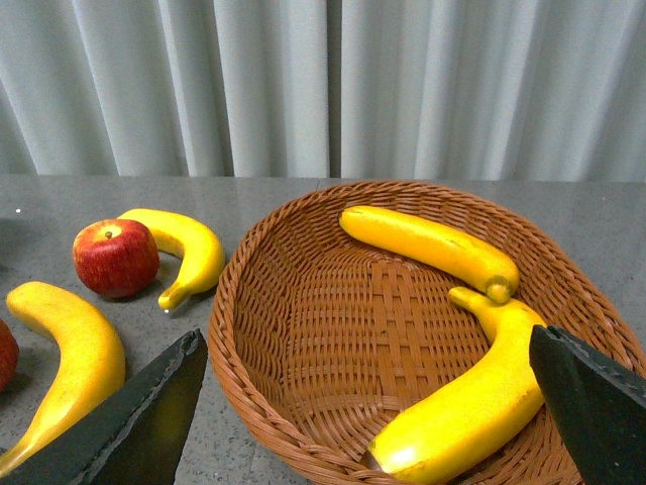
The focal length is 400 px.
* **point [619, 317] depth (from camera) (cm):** 25
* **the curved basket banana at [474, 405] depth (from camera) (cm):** 21
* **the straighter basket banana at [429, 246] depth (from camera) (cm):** 37
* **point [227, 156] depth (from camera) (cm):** 66
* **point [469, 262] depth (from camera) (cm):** 34
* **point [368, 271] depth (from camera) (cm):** 38
